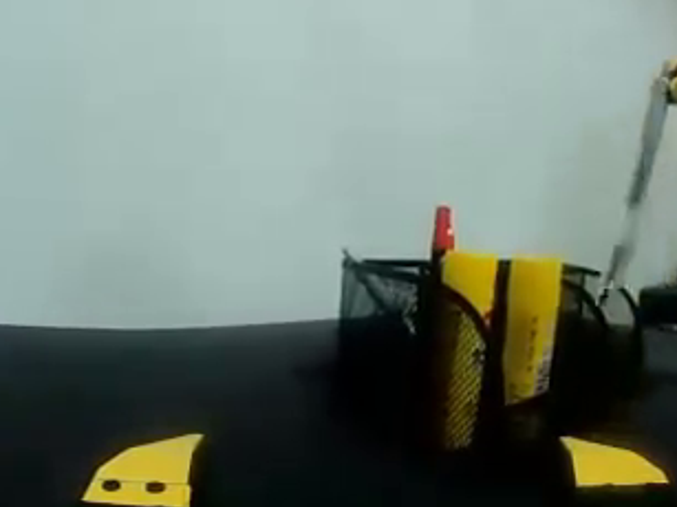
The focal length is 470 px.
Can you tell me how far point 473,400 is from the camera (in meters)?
0.234

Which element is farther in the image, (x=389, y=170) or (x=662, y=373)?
(x=389, y=170)

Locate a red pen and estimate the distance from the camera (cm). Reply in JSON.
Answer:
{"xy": [444, 234], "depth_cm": 26.1}

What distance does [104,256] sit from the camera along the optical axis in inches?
17.16

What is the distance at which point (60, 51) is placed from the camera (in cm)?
38.1

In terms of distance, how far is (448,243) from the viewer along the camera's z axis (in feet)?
0.856

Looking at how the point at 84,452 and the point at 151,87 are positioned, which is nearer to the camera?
the point at 84,452

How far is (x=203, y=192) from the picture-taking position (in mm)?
489

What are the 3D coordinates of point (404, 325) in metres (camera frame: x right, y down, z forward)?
(0.037, 0.040, 0.258)

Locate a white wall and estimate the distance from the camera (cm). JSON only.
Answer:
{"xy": [168, 38], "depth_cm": 44.3}

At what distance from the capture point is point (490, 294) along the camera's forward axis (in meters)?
0.237

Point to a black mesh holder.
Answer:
[389,318]

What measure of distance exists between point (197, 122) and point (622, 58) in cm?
108.9

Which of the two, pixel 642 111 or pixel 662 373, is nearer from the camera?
pixel 662 373

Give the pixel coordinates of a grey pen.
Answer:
[640, 175]

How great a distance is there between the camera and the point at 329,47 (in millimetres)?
551

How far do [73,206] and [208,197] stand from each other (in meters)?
0.148

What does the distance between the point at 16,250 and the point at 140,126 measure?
0.180 m

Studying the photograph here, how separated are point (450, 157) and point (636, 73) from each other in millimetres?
806

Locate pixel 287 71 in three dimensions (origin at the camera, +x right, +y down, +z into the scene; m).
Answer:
(-0.063, -0.215, 0.525)

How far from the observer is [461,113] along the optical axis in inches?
26.94
